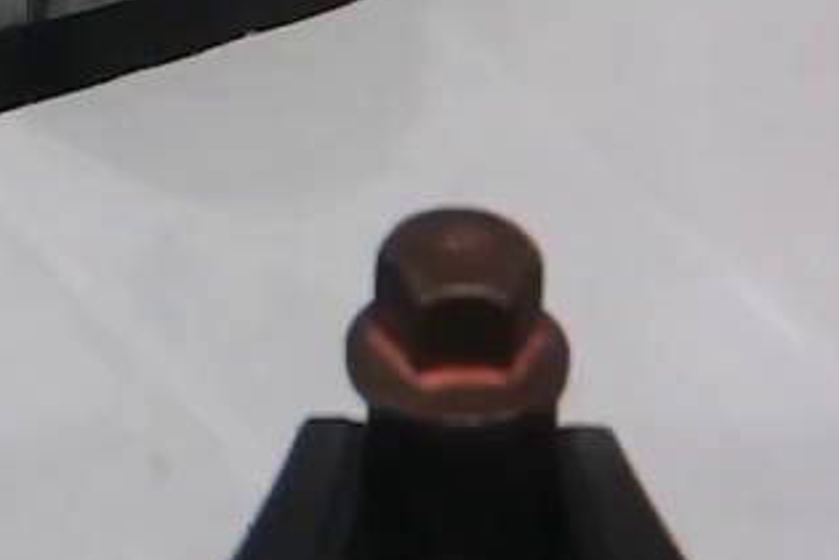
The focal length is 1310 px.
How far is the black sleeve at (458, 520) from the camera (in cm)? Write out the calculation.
Actual size ≈ 1.5 cm
Edges: (368, 520), (558, 520)
Size in the image = 558 - 368 = 190 px
Distance = focal length * actual size / size in the image = 1310 * 1.5 / 190 = 10.3 cm
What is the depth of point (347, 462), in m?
0.107
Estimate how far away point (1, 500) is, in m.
0.383
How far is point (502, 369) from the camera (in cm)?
10.3
